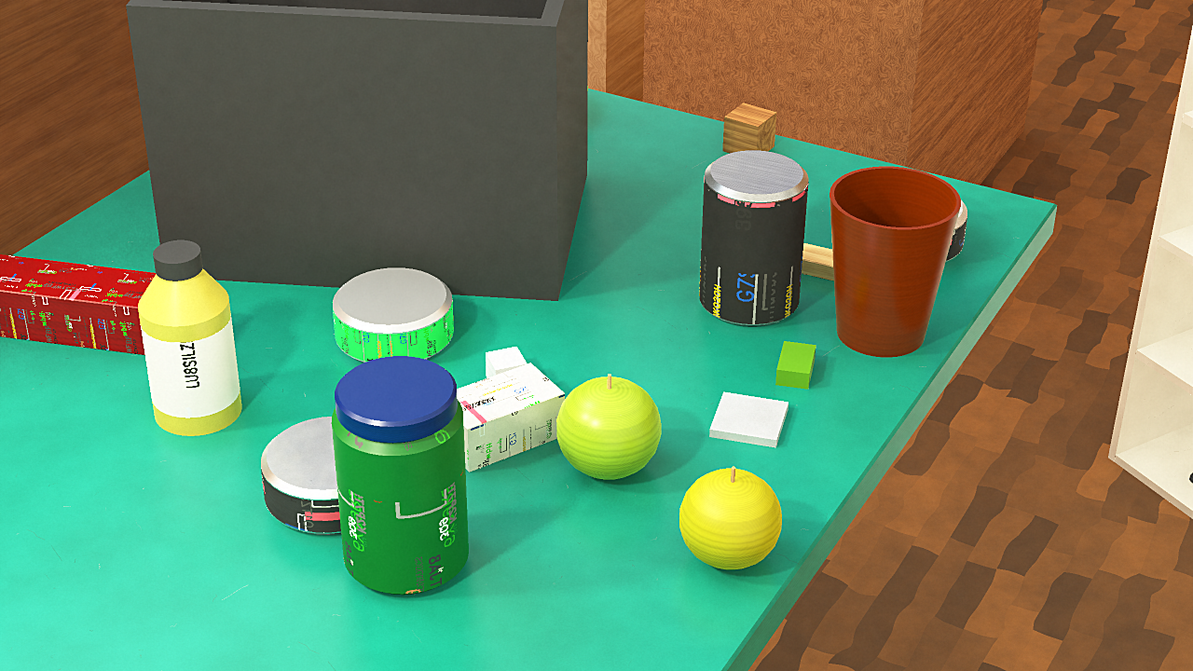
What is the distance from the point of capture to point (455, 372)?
51.20 inches

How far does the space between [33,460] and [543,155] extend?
15.92 inches

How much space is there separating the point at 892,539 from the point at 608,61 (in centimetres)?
126.6

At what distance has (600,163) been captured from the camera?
156.2cm

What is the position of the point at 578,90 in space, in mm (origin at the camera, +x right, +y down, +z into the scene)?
(-14, -189, 1431)

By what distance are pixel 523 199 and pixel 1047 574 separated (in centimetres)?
139.6

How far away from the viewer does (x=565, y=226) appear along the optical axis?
1398 mm

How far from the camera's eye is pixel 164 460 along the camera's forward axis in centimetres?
121.3

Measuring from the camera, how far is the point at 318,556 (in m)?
1.133

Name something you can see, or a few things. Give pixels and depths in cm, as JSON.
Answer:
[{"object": "can", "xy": [752, 238], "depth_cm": 130.6}, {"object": "block", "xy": [749, 129], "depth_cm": 155.5}]

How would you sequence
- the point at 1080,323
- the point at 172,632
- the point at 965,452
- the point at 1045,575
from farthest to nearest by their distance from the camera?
1. the point at 1080,323
2. the point at 965,452
3. the point at 1045,575
4. the point at 172,632

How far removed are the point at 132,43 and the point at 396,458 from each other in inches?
17.02

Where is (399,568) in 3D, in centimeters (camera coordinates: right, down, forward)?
(-11.5, 13.6, 108.5)

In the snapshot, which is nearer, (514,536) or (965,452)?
(514,536)

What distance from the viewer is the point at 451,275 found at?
4.518 ft

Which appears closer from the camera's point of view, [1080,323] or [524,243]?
[524,243]

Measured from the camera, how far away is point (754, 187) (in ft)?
4.263

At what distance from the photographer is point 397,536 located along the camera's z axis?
1072 millimetres
